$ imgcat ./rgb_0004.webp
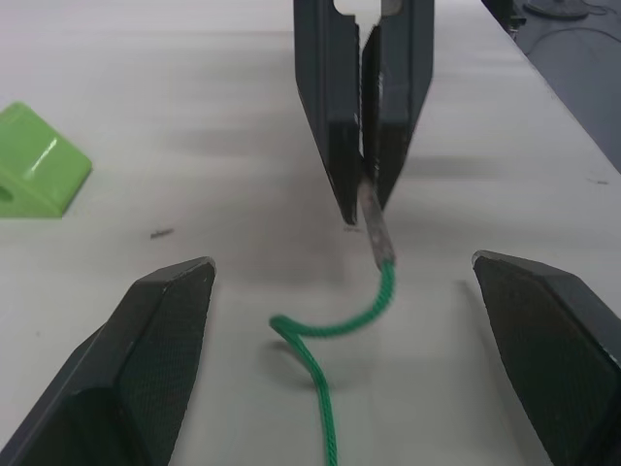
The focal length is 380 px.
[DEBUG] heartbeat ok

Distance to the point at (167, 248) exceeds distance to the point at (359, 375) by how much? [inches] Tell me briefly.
Just about 1.1 inches.
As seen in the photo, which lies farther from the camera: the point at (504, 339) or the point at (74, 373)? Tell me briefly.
The point at (504, 339), I'd say.
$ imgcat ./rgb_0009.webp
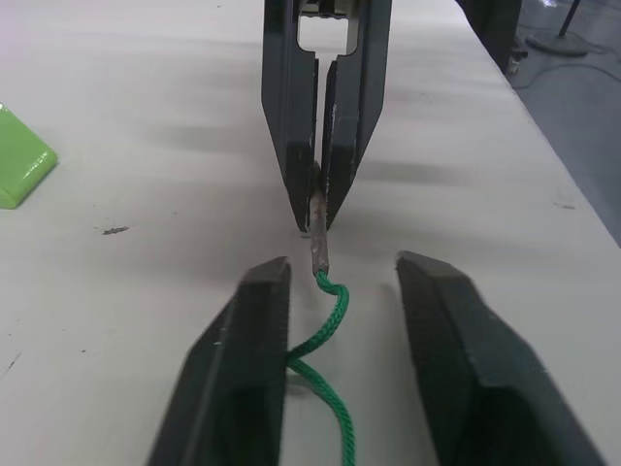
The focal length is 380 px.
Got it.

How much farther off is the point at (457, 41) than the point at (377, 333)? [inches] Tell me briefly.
Something like 6.9 inches.
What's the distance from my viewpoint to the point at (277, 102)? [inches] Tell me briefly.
4.1 inches.
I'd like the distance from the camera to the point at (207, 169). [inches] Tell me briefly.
Somewhere near 5.8 inches.
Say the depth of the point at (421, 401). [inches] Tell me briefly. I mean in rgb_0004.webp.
Somewhere near 3.5 inches.
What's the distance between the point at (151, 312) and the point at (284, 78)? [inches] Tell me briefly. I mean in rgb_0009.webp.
Around 2.8 inches, point to point.
